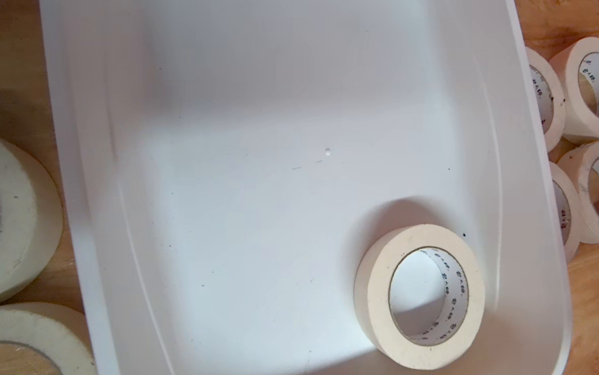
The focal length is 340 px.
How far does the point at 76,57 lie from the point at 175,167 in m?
0.098

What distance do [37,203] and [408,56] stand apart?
0.327 m

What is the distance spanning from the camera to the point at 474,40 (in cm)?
32.6

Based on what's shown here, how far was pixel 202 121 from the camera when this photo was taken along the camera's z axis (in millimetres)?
309

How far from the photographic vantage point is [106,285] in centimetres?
19.9

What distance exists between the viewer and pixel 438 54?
1.177 ft

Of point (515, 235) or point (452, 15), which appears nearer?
point (515, 235)

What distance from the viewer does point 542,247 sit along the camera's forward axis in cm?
26.4

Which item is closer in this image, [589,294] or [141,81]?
[141,81]

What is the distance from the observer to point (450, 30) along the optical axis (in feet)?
1.149

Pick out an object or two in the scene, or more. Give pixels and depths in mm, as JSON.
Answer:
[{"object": "storage box", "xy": [265, 132], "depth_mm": 316}]

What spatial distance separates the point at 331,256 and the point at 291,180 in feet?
0.240

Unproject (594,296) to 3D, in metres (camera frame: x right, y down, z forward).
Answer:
(0.358, 0.123, 0.351)

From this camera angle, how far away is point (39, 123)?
0.291 m

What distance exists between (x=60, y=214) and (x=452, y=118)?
1.146ft

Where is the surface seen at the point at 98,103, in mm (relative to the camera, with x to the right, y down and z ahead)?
(-117, -45, 235)

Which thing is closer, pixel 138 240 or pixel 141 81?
pixel 138 240

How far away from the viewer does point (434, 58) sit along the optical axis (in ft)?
1.179
